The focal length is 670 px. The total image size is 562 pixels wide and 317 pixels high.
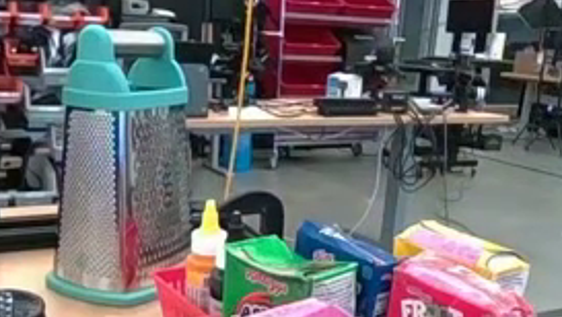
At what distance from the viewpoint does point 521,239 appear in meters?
3.83

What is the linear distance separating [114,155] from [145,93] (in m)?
0.06

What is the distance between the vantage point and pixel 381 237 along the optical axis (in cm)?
339.8

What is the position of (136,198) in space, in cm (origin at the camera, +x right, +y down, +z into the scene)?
(-13.1, 3.7, 59.7)

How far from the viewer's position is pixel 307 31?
5.04 metres

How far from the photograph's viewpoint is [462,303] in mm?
340

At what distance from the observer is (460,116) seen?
2971 mm

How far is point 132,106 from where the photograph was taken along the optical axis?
581 mm

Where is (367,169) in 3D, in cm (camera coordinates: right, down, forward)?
(65.4, 10.1, 527.0)

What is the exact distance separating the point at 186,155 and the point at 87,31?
0.15 metres

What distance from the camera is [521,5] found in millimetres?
6114

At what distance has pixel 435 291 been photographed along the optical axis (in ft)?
1.16

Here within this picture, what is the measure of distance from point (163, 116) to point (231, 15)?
174.22 inches

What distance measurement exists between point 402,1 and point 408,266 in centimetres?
574.0

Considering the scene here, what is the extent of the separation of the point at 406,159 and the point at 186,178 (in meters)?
2.63

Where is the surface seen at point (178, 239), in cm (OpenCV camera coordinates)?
(-10.2, 8.1, 64.9)

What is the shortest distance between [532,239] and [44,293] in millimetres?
3637

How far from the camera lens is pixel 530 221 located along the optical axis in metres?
4.23
